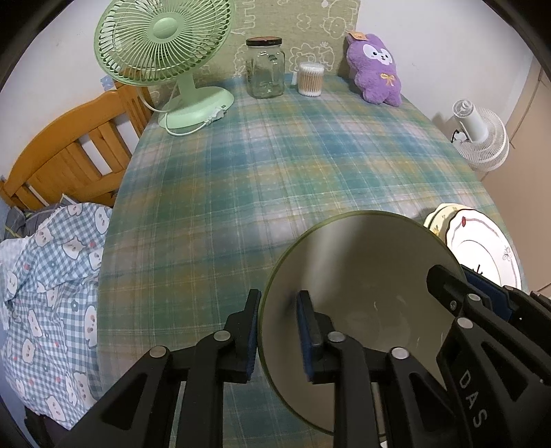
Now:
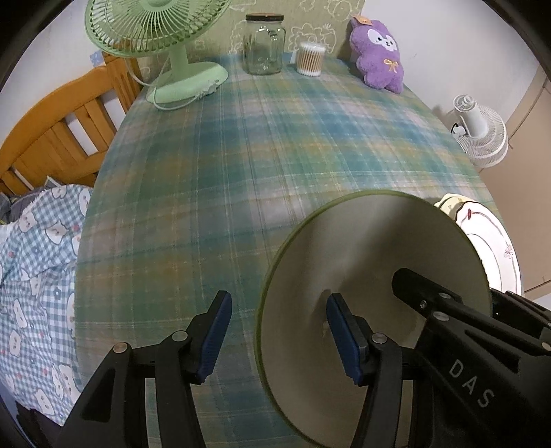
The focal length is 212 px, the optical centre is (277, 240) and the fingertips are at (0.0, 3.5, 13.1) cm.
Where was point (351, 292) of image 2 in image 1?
[344, 300]
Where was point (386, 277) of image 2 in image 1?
[374, 286]
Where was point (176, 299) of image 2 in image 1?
[194, 309]
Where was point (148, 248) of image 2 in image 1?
[169, 264]
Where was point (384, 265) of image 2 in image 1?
[373, 275]
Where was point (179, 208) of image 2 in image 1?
[195, 229]
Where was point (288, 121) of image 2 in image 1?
[291, 144]
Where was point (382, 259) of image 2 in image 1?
[371, 270]
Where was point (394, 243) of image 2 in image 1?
[380, 256]
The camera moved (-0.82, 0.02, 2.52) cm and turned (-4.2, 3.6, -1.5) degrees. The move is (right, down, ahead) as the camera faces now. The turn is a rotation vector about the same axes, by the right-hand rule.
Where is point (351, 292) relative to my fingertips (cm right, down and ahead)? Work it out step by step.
In image 1: (344, 300)
Lens distortion: small
With the camera's turn undone = (344, 300) rotated by (4.2, -3.6, 1.5) degrees = (327, 284)
Disparity in x = 327 − 351 = -24 px
Pixels from centre = 327 − 277 = 50 px
Depth = (focal length × move right − pixels from centre × move ahead) / disparity = (212 × (-0.82) − 50 × 2.52) / (-24) = (-173.84 − 126) / (-24) = -299.84 / (-24) = 12.5 cm
Right of the camera ≈ 4.6 cm
Down from the camera ≈ 3.2 cm
Offset = (right, down, depth) − fingertips = (4.6, 3.2, 12.5) − (0.0, 3.5, 13.1) = (4.6, -0.3, -0.6) cm
If I closed now, would that point be between the fingertips? maybe
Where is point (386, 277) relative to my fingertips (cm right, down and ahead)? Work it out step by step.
In image 1: (374, 286)
Lens distortion: significant, but it mostly cancels in the depth
With the camera's turn undone = (374, 286) rotated by (4.2, -3.6, 1.5) degrees = (356, 271)
Disparity in x = 356 − 386 = -30 px
Pixels from centre = 356 − 277 = 79 px
Depth = (focal length × move right − pixels from centre × move ahead) / disparity = (212 × (-0.82) − 79 × 2.52) / (-30) = (-173.84 − 199.08) / (-30) = -372.92 / (-30) = 12.4 cm
Right of the camera ≈ 7.1 cm
Down from the camera ≈ 2.4 cm
Offset = (right, down, depth) − fingertips = (7.1, 2.4, 12.4) − (0.0, 3.5, 13.1) = (7.1, -1.1, -0.7) cm
If I closed now, would that point be between the fingertips? no
